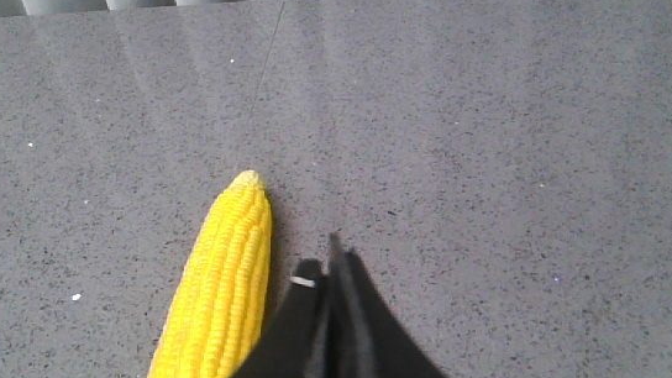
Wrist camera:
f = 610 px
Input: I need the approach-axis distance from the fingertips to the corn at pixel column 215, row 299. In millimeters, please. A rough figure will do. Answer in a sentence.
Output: The forward distance from the fingertips along the tool axis to the corn at pixel column 215, row 299 is 172 mm.
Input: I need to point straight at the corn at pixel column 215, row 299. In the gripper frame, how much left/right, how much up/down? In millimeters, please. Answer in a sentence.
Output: Aligning the claw with the corn at pixel column 215, row 299 in the tool frame takes 60 mm left and 121 mm down.
